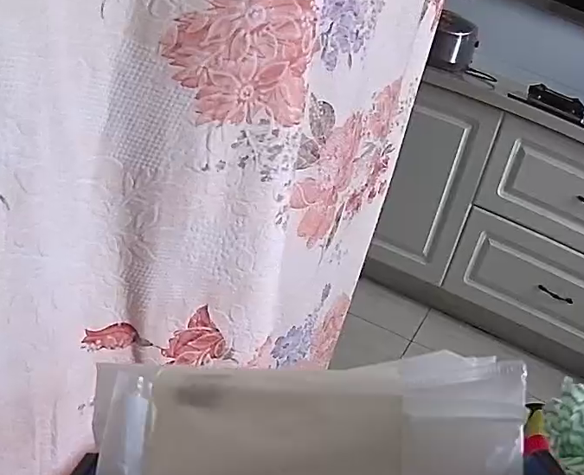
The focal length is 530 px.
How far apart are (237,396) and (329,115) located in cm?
28.2

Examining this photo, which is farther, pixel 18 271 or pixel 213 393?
pixel 18 271

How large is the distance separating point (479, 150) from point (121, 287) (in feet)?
5.05

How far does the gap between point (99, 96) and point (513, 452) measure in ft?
0.59

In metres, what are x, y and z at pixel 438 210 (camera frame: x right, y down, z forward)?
(0.479, -0.095, 1.718)

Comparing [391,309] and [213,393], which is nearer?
[213,393]

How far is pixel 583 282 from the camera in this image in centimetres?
154.0

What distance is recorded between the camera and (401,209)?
1.78 m

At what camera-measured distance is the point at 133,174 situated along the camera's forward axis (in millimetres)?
219

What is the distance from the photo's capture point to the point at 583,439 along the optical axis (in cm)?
17.5

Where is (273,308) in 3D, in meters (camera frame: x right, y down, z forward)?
(-0.011, 0.044, 0.330)

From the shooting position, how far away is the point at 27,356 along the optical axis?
20.1 cm

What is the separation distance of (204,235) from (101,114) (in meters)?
0.08

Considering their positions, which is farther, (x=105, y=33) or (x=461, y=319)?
(x=461, y=319)

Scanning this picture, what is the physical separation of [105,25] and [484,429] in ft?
0.59

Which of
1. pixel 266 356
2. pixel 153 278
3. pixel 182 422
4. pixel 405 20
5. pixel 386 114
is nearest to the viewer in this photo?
pixel 182 422

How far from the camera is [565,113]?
1.58m

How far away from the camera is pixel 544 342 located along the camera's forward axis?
5.445 ft

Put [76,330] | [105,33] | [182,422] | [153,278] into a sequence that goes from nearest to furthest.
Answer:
[182,422], [105,33], [76,330], [153,278]

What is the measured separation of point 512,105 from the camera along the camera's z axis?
1.50m

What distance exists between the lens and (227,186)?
0.822 feet

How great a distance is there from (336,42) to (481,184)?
1.42m

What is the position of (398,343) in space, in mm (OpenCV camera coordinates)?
(334, 330, 1629)
